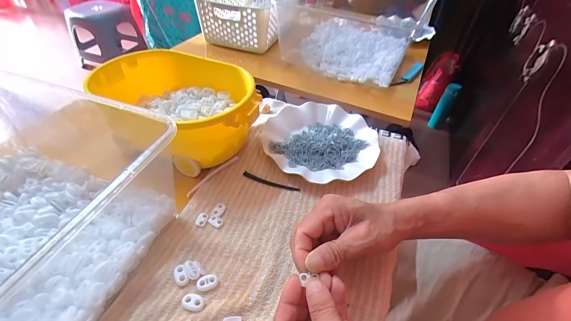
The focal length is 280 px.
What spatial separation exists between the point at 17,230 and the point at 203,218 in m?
0.195

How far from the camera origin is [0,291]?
0.155 meters

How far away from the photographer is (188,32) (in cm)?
120.1

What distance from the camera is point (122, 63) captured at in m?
0.437

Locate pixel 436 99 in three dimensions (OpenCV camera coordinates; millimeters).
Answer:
(775, -315, 1437)

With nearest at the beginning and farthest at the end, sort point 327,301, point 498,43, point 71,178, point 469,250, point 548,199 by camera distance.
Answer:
point 327,301, point 548,199, point 71,178, point 469,250, point 498,43

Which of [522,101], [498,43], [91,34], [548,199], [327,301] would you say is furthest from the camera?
[91,34]

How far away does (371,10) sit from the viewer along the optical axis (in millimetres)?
1079

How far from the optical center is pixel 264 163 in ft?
1.406

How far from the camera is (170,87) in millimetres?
496

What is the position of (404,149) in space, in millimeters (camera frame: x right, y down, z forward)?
(200, -18, 473)

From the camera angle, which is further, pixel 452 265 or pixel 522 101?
pixel 522 101

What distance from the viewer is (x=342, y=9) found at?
104.0 cm

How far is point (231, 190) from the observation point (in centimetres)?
39.5

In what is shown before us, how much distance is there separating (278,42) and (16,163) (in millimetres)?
585

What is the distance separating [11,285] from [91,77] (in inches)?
12.80

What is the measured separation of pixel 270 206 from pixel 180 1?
103.1 cm

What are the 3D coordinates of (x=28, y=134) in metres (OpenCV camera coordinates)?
(-0.367, -0.037, 0.399)

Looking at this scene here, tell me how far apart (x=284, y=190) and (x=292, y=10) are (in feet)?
1.946

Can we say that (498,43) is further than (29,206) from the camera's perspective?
Yes

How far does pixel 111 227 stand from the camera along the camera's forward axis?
309mm

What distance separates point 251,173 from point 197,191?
80mm

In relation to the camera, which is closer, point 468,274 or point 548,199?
point 548,199
